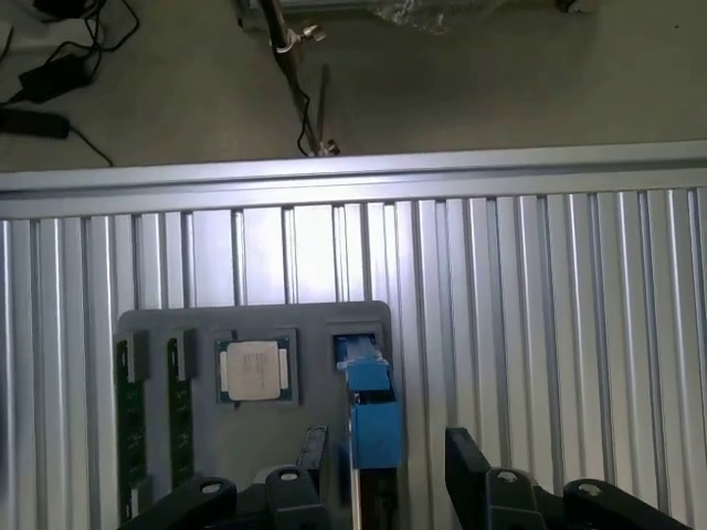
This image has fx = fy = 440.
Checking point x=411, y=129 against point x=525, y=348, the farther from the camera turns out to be point x=411, y=129.
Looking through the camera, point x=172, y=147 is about 1178 millimeters away.
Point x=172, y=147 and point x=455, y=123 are 776 millimeters apart.
